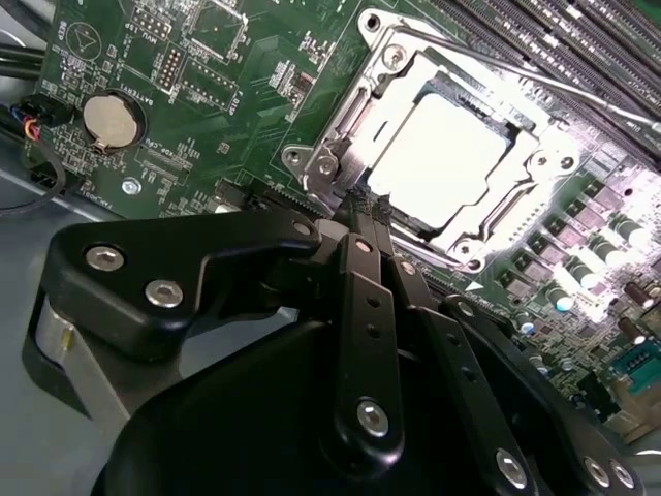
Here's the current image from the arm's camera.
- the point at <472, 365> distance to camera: 0.087 meters.
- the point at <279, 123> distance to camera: 0.158 meters.
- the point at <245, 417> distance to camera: 0.062 meters.
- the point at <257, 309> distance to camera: 0.106 meters.
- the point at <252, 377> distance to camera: 0.069 meters.
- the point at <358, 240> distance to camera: 0.121 meters.
